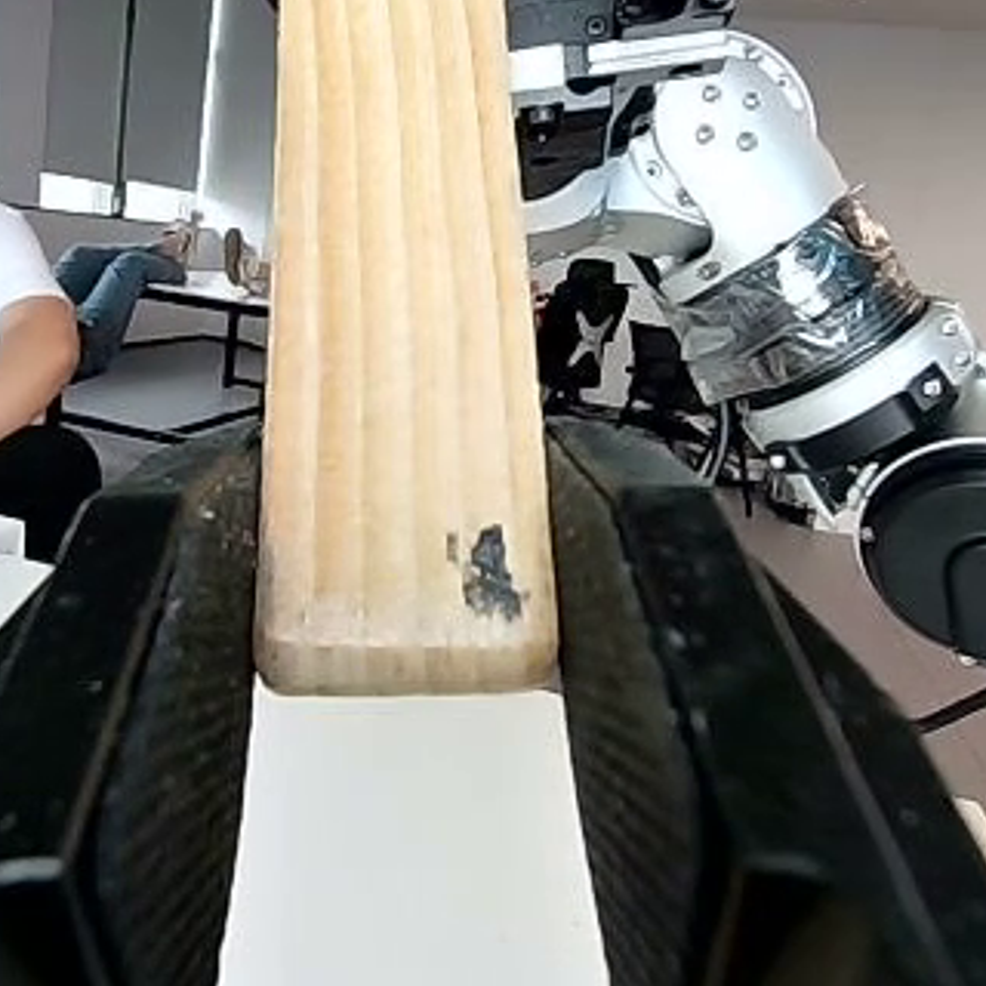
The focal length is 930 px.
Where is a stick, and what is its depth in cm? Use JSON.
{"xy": [405, 559], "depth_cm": 8.7}
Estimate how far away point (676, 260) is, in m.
0.30
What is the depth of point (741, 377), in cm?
30.8
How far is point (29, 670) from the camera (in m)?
0.06
